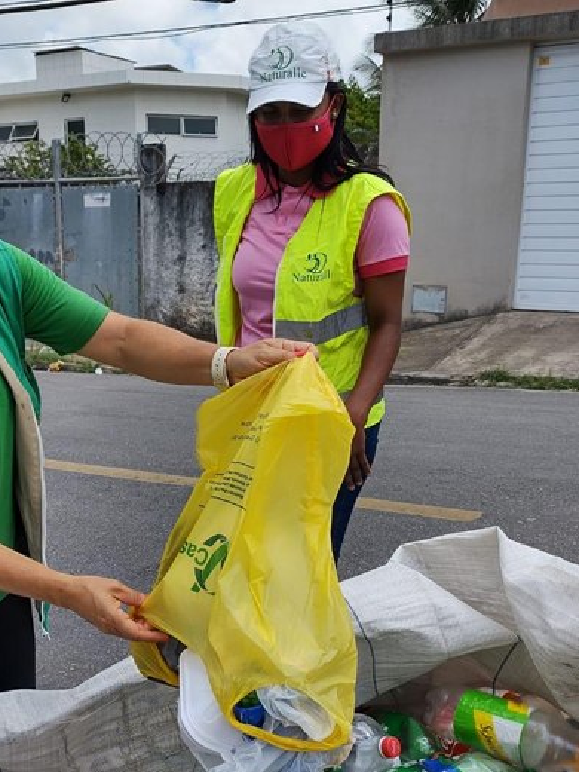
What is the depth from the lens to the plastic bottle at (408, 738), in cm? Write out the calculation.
Edge pixels: (368, 712), (435, 753)
Physical size parallel to the image plane ≈ 18.0 cm
Size in the image = √((435 - 368)² + (753 - 712)²) = 79 px
Focal length ≈ 870 px
Distance from the camera = focal length × physical size / size in the image = 870 × 18.0 / 79 = 198.2 cm
